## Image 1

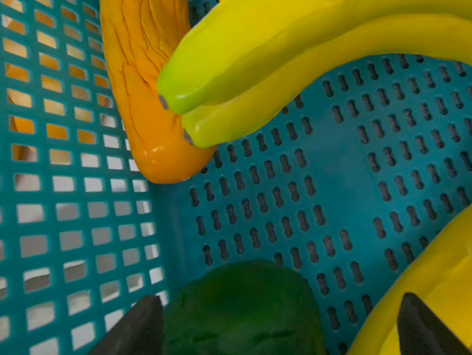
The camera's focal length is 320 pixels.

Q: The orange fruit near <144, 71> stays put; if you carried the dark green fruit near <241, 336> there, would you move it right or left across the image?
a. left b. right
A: a
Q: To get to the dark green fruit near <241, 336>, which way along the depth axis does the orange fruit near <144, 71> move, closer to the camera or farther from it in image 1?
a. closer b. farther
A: a
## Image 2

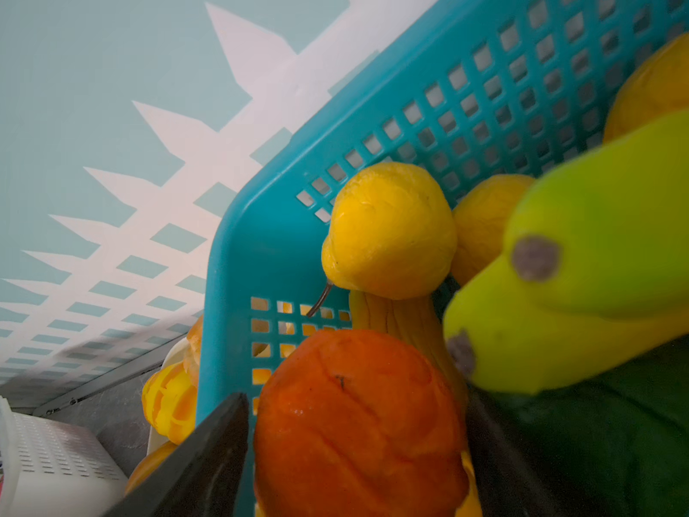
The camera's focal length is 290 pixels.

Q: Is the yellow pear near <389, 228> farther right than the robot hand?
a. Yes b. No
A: a
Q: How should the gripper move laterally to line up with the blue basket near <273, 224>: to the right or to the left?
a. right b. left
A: b
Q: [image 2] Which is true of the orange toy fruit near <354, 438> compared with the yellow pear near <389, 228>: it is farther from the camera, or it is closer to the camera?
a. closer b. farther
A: a
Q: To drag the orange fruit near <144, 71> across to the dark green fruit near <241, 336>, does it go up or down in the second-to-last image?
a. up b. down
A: b
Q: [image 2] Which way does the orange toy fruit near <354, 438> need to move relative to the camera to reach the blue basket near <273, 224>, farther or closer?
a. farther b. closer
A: a
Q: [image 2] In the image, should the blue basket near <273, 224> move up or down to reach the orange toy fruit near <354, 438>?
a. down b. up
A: a
